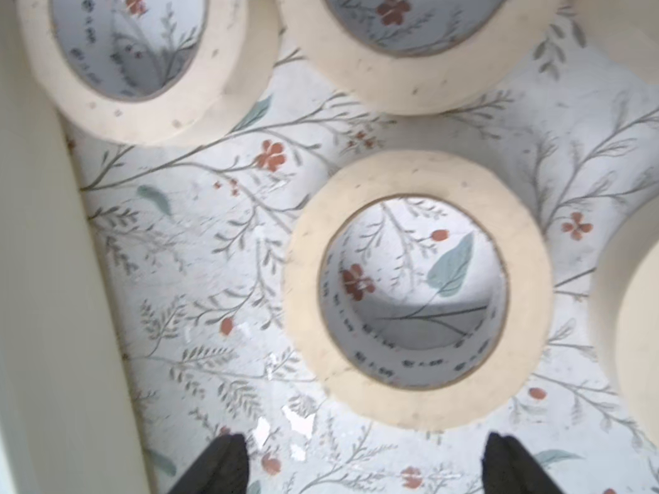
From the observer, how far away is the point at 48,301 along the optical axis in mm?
208

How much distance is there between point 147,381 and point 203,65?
0.180m

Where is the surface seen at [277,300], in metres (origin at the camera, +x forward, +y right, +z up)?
(0.237, -0.027, -0.026)

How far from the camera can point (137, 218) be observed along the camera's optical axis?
25.4 centimetres

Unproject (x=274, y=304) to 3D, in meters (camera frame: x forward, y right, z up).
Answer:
(0.239, -0.029, -0.028)

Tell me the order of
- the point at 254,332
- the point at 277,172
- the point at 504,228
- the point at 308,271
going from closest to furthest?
1. the point at 504,228
2. the point at 308,271
3. the point at 277,172
4. the point at 254,332

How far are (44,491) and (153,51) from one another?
19.5 centimetres

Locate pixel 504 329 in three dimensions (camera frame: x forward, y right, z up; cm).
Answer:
(17.1, 7.3, -3.2)

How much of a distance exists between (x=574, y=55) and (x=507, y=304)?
0.108 meters

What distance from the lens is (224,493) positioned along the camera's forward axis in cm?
8.8

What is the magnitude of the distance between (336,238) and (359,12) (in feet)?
0.338

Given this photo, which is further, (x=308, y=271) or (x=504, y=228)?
(x=308, y=271)

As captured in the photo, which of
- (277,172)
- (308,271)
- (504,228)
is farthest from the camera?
(277,172)

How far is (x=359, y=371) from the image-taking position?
19.2cm

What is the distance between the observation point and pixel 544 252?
0.529 ft

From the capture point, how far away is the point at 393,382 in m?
0.190

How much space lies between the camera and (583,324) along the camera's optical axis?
7.63 inches

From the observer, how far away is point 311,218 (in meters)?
0.186

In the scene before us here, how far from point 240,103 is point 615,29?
0.164 meters

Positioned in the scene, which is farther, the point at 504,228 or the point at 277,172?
the point at 277,172

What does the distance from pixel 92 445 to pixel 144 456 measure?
0.228ft

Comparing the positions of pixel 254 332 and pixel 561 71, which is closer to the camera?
pixel 561 71

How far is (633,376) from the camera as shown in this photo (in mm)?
160
